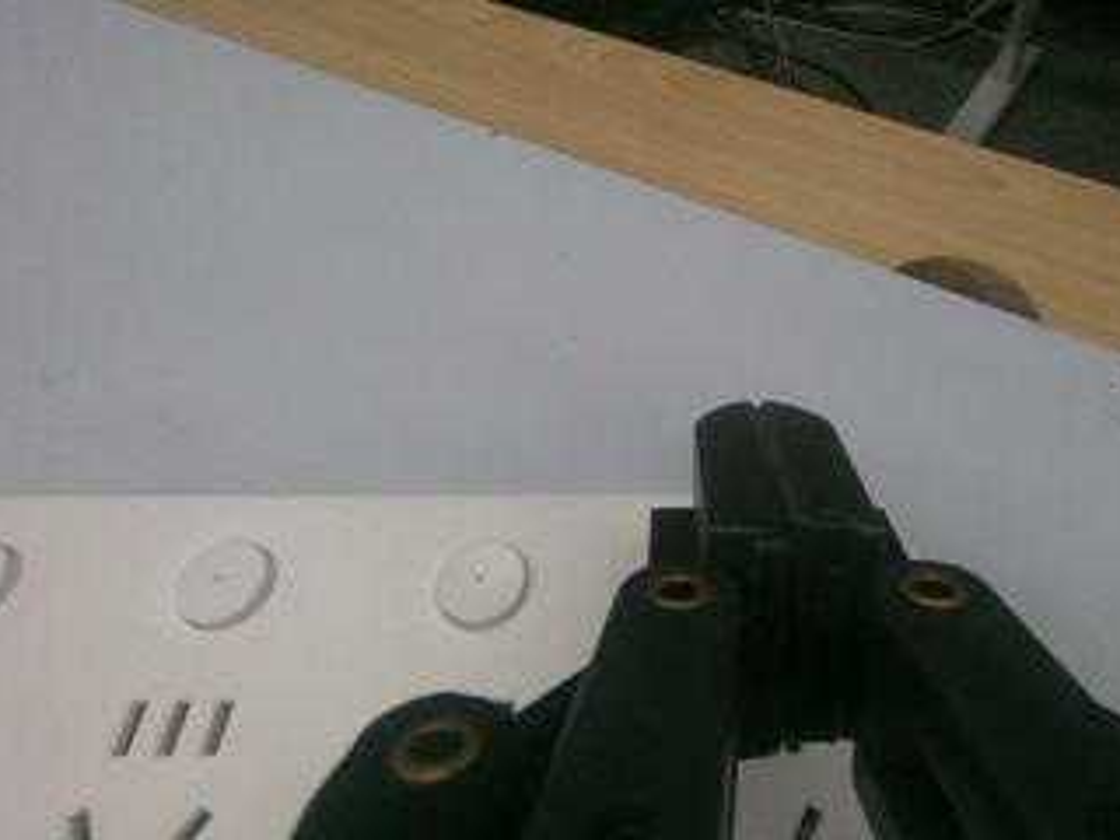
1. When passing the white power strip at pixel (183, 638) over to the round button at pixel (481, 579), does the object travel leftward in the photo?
no
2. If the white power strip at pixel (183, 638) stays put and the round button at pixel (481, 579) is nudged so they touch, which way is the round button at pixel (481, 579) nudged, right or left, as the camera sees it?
left
